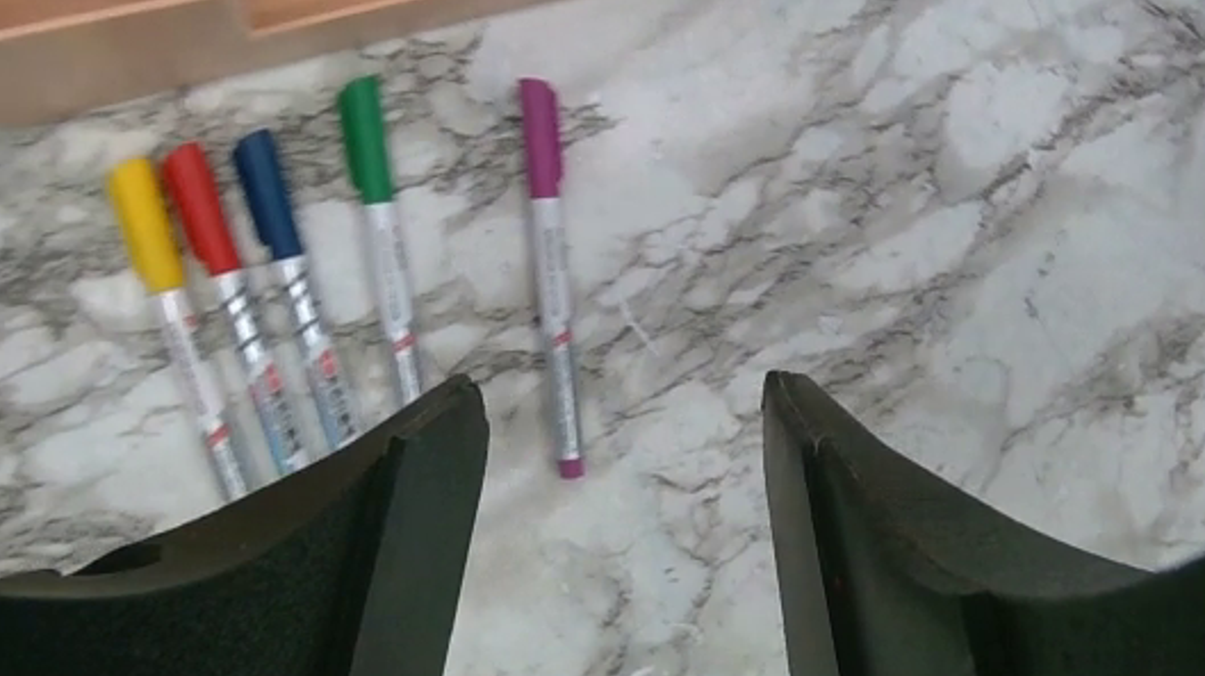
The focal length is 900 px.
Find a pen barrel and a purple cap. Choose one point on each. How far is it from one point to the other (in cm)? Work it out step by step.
Pen barrel: at (203, 394), depth ≈ 27.8 cm
Purple cap: at (536, 96), depth ≈ 30.8 cm
Gap across the image ≈ 14.1 cm
Depth gap = 30.8 - 27.8 = 3.0 cm
Straight-line distance = √(gap across the image² + depth gap²) = √(14.1² + 3.0²) = 14.4 cm
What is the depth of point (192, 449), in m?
0.286
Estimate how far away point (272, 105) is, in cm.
29.2
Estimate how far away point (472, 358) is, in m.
0.314
